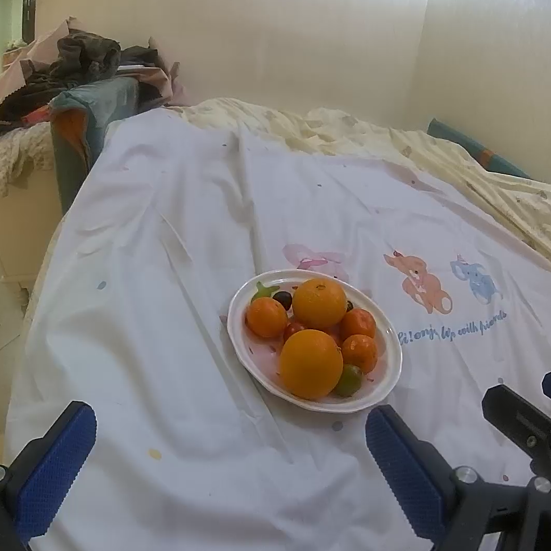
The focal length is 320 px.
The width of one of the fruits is 6 cm.
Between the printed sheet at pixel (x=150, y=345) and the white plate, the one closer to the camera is the printed sheet.
